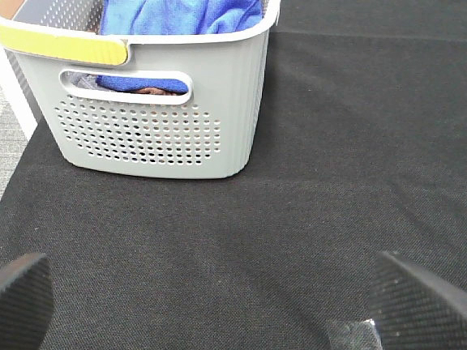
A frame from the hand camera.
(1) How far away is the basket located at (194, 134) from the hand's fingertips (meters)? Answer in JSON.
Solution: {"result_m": 0.293}
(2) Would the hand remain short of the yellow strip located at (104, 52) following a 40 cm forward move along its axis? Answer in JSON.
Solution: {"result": false}
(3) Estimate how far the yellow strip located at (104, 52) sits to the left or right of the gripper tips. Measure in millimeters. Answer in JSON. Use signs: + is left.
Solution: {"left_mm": 83}
